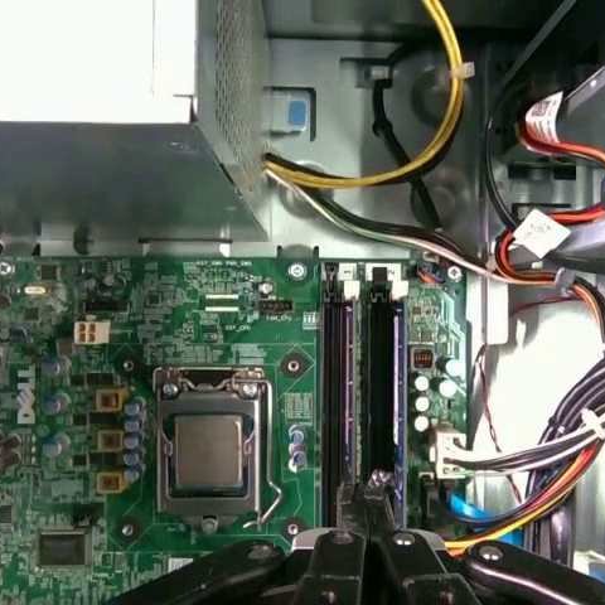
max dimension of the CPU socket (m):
0.066
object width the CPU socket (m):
0.046
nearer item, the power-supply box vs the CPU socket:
power-supply box
